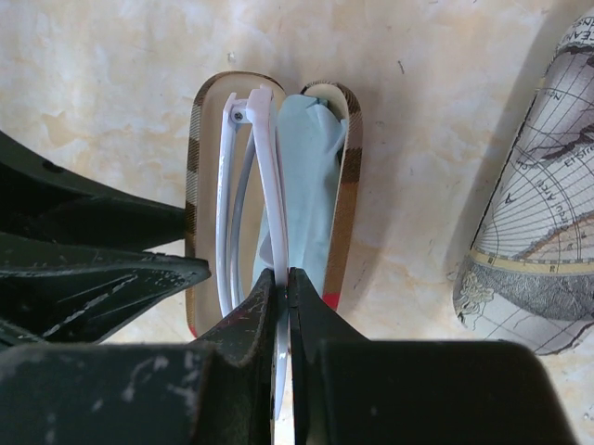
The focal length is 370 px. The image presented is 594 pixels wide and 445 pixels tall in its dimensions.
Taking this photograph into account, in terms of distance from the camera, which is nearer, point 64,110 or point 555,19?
point 555,19

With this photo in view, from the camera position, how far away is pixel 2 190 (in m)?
0.164

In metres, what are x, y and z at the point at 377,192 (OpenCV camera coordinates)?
(0.047, -0.019, 0.212)

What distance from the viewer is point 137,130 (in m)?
0.269

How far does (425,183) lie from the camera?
200 millimetres

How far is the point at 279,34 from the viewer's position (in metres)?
0.212

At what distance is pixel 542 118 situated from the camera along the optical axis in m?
0.145

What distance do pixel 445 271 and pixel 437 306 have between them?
0.023 m

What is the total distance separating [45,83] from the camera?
29.4cm

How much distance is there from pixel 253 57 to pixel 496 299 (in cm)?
18.9

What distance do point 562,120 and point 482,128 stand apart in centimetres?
4.5

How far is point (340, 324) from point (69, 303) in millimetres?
144

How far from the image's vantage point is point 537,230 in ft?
0.494

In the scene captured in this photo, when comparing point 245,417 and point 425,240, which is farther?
point 425,240

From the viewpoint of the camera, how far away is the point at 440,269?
0.208 m

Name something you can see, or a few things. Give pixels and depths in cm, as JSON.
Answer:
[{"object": "open brown-striped case", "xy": [345, 185], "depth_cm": 17.2}, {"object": "grey map-patterned case", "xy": [529, 250], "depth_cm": 15.4}, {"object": "light blue cloth", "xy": [306, 176], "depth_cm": 19.2}, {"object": "white-framed sunglasses", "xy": [264, 167], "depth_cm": 9.9}]

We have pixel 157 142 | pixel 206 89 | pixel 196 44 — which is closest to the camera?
pixel 206 89

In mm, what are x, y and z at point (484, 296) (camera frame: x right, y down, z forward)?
(87, 33, 168)
